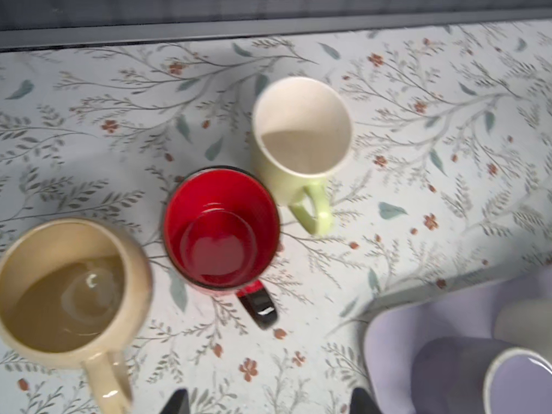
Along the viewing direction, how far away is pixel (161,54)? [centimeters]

39.9

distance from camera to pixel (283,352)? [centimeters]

33.6

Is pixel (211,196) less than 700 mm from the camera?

yes

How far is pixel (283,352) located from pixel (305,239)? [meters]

0.101

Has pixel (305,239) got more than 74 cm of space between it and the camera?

no

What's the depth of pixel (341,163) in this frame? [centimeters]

28.2

